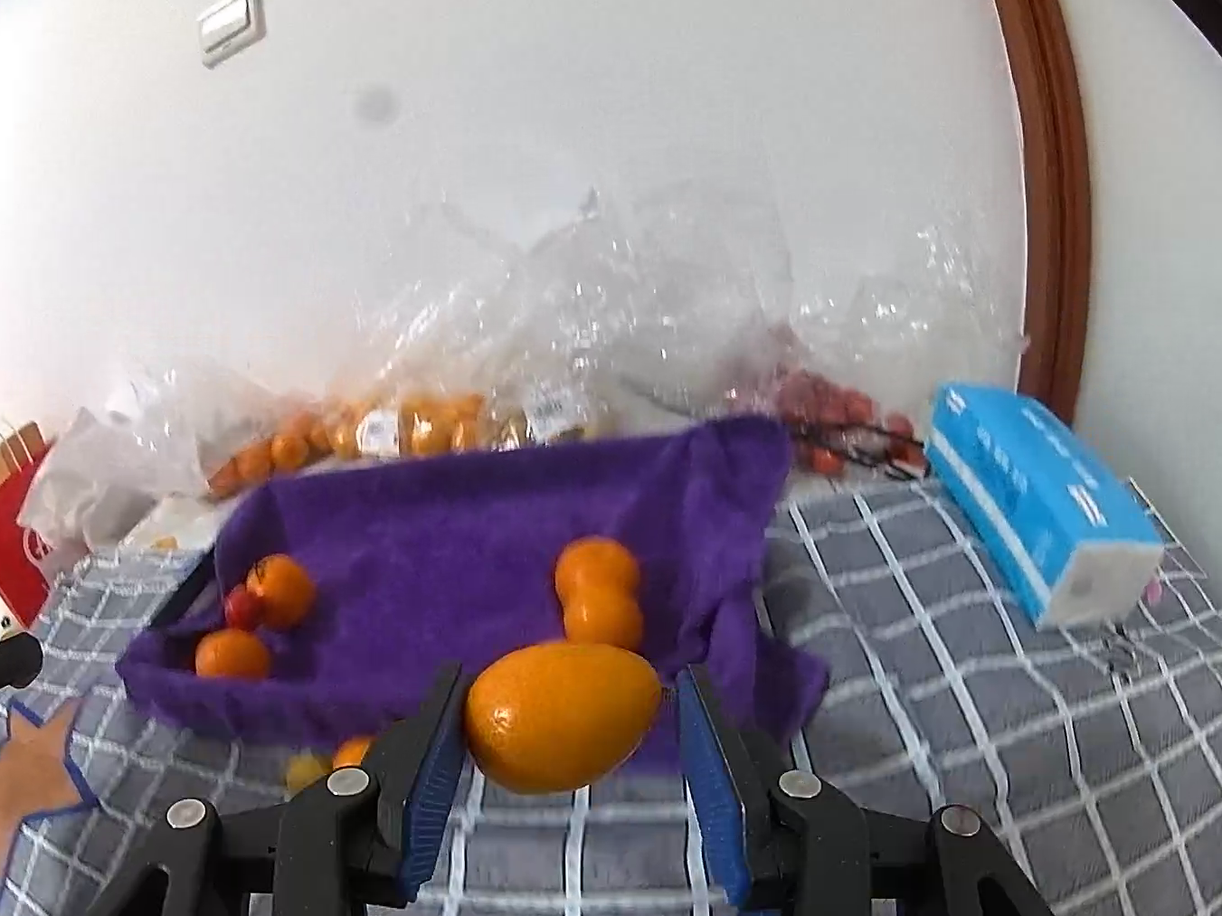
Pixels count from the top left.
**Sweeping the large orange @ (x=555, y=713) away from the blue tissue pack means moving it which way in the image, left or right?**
left

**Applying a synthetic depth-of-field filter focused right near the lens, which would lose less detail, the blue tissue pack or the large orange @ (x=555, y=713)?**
the large orange

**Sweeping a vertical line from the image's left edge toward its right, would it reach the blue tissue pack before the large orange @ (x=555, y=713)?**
no

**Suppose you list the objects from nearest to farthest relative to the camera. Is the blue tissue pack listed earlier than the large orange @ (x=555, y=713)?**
no

